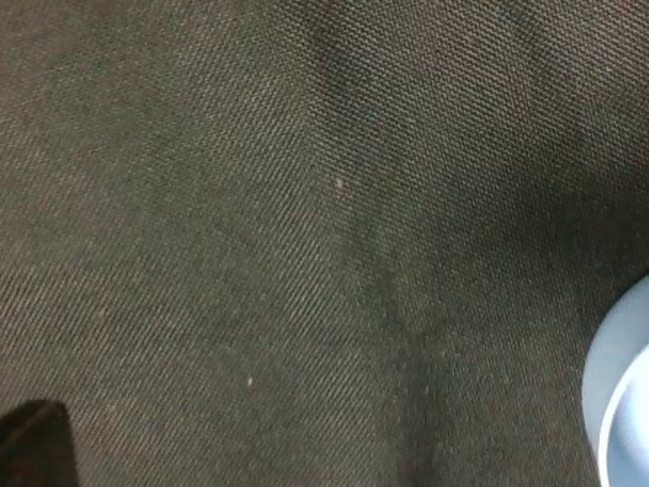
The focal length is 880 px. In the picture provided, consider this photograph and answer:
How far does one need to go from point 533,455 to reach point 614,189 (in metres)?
0.112

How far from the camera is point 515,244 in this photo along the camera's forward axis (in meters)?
0.324

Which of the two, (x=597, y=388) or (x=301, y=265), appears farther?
(x=301, y=265)

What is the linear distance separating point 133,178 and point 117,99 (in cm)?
2.9

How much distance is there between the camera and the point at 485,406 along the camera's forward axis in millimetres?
345

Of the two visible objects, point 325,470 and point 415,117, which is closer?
point 415,117

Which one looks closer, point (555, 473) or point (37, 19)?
point (37, 19)

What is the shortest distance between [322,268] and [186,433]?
8.9 cm

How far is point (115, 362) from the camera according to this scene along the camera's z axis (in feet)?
1.148

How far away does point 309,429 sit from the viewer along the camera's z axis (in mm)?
353

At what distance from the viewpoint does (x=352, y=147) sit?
317mm

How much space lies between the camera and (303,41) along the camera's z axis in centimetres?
30.7

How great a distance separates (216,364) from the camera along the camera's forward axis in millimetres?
347

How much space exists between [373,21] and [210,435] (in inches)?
6.83

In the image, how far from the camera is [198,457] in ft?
1.183

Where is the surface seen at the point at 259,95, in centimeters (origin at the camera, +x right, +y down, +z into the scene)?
(-2.3, -5.2, 31.3)

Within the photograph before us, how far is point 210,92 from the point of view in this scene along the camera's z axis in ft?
1.032

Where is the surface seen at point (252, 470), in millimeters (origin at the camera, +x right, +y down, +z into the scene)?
(-29, 91, 361)

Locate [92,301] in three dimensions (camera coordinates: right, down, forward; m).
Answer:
(-0.088, 0.022, 0.343)

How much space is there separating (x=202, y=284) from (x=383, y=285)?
2.68 inches

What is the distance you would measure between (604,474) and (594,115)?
123mm
